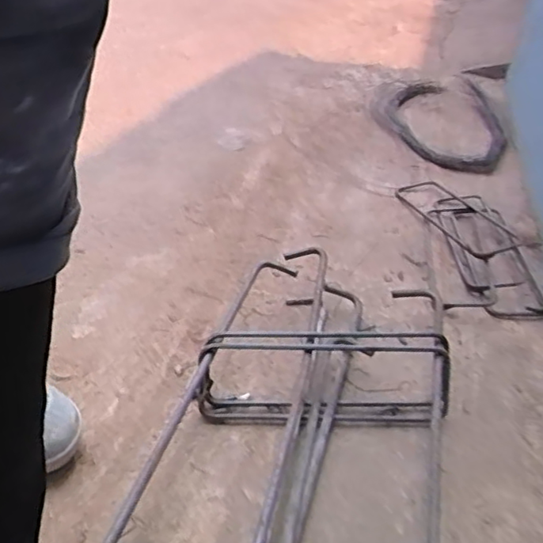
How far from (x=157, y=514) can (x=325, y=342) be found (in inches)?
8.54

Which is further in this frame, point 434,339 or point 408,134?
point 408,134

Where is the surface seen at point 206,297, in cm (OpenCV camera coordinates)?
(-7.8, 3.1, 72.8)

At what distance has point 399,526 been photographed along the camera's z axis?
0.502 metres

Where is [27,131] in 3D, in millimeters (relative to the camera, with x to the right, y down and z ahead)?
(-71, -41, 172)

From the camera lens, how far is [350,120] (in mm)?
1207

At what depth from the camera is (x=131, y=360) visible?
0.631 meters

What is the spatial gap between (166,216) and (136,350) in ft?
0.857

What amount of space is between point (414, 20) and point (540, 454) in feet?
5.761

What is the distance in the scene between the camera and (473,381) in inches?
24.90

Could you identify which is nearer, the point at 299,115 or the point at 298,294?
the point at 298,294

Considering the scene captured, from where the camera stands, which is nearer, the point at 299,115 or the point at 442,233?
the point at 442,233

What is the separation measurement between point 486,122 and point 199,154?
54.9 centimetres

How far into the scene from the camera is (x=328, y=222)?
0.871 metres

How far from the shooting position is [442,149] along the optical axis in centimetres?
107.5

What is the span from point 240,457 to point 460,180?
2.114 feet

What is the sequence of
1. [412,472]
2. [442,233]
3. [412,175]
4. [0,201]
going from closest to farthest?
[0,201]
[412,472]
[442,233]
[412,175]

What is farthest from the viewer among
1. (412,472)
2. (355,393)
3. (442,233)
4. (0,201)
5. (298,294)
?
(442,233)

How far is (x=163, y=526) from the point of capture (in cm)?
49.2

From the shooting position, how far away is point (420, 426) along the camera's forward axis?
57.5 cm

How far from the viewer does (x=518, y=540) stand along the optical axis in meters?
0.498

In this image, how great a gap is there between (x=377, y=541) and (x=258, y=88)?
102.4 centimetres

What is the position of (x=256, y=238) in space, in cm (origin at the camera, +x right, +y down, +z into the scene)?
(-2.0, -4.5, 83.1)
